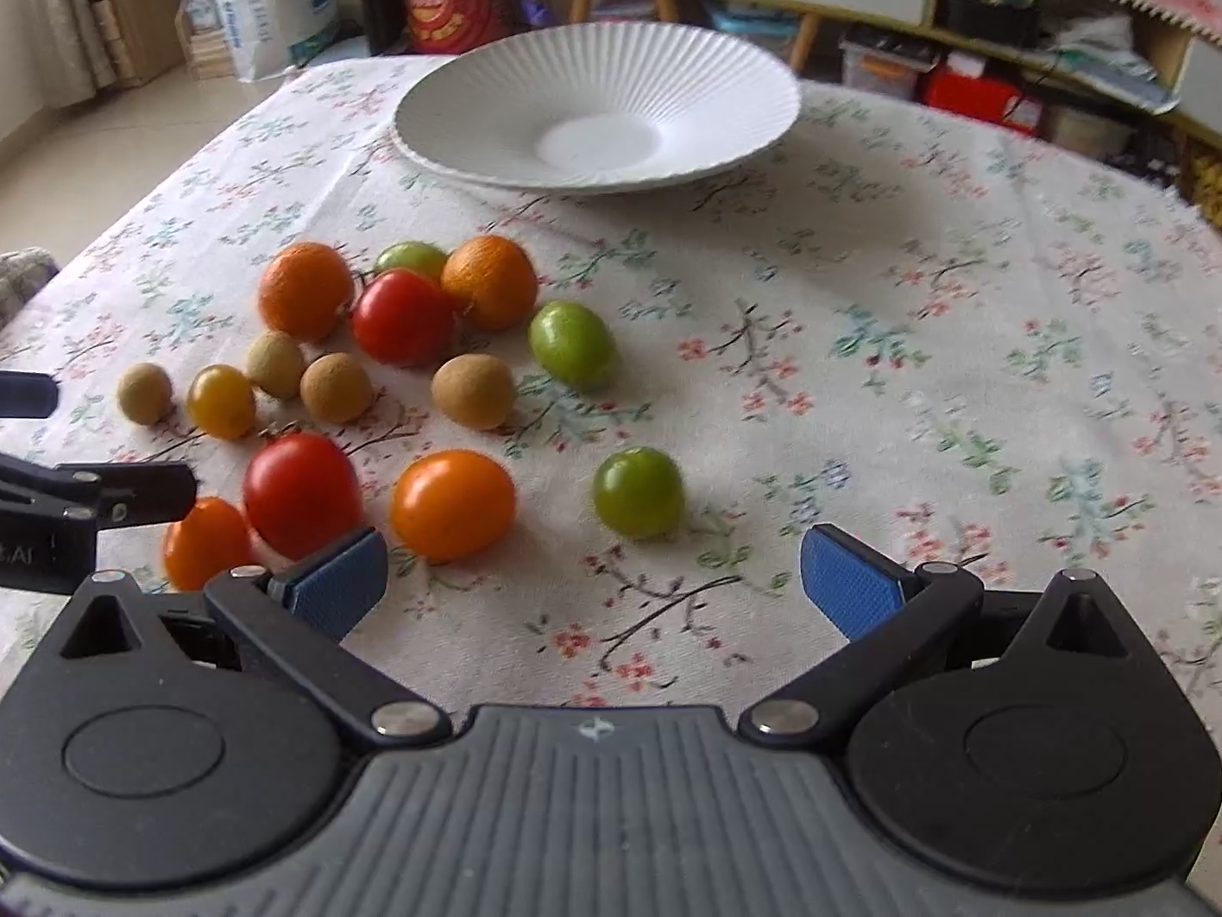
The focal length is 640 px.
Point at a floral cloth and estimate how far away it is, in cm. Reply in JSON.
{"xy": [932, 334], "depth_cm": 23.3}
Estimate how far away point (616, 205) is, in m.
0.29
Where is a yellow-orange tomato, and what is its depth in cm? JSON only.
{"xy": [452, 502], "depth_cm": 17.0}
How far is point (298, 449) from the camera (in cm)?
17.5
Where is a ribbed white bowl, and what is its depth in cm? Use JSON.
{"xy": [577, 108], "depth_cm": 34.9}
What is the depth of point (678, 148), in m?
0.31
